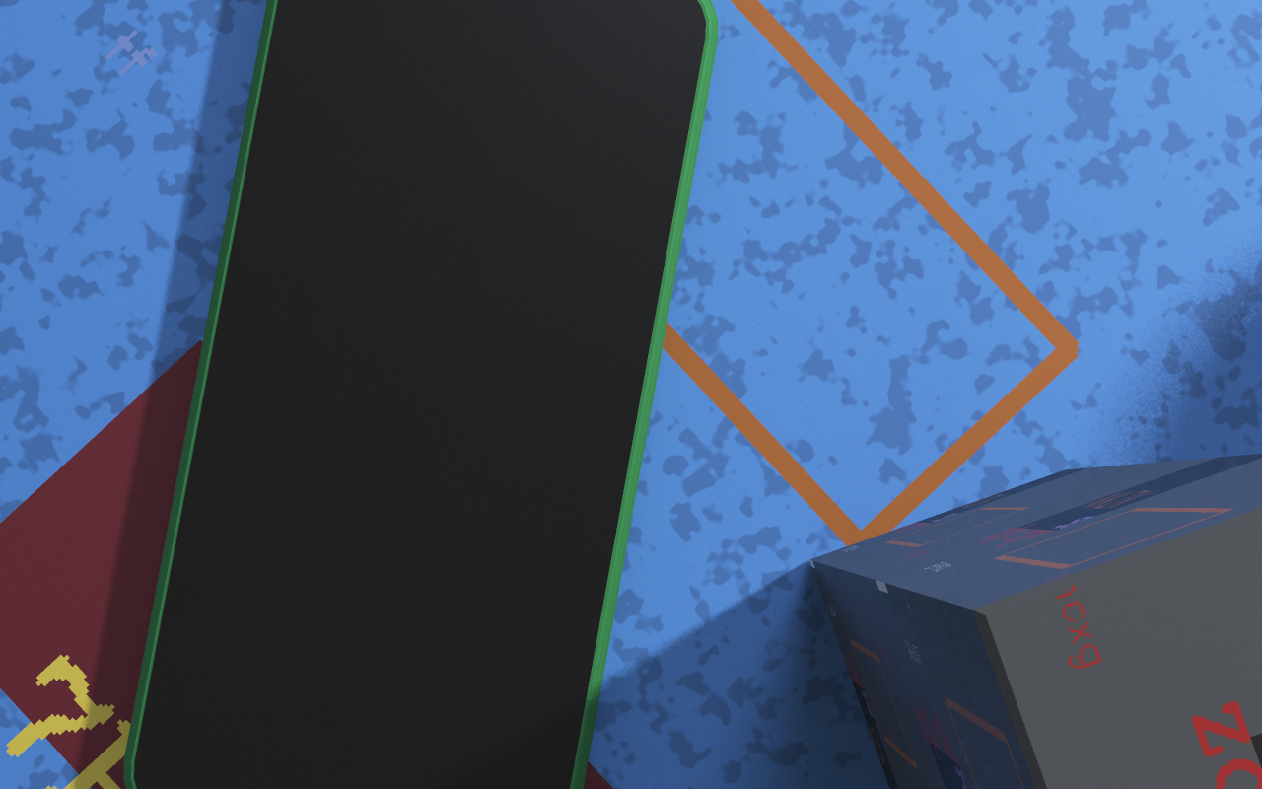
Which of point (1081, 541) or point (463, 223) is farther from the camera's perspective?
point (463, 223)

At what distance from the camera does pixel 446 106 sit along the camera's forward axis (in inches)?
15.11

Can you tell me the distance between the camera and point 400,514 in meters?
0.381

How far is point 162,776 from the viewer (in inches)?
14.92

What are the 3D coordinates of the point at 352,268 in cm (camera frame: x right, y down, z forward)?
(-4.3, -1.9, 38.3)

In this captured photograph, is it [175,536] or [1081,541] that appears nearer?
[1081,541]

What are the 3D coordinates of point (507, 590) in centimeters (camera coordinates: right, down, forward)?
(-1.9, 3.0, 38.0)

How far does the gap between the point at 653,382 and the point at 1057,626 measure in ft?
0.609

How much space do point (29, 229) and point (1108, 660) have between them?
0.237 meters

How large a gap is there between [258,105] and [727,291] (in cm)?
7.9

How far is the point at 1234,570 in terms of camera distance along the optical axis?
0.201 meters

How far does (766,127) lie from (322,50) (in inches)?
2.78

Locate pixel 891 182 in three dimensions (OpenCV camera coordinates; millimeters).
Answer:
(41, -33, 391)

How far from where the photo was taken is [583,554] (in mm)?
381

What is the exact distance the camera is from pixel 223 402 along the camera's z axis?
1.252 ft

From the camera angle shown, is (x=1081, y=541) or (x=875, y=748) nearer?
(x=1081, y=541)

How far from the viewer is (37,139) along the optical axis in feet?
1.285

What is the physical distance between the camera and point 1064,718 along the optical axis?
0.659ft

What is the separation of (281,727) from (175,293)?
2.77 inches

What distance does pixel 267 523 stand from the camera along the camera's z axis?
14.99 inches
